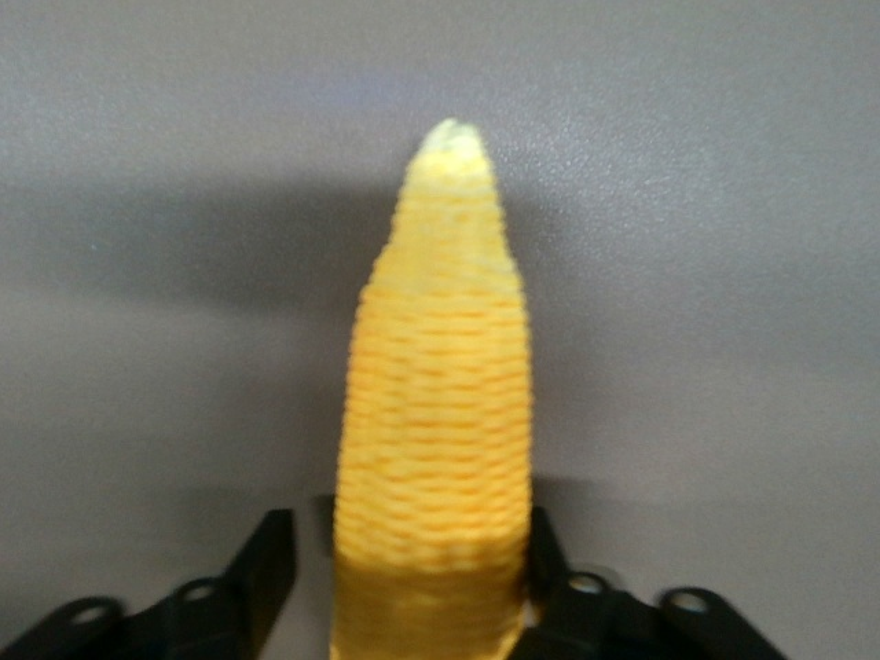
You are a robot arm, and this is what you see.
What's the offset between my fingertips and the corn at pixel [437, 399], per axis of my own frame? right: 9 mm, then up: 52 mm, then back: 47 mm
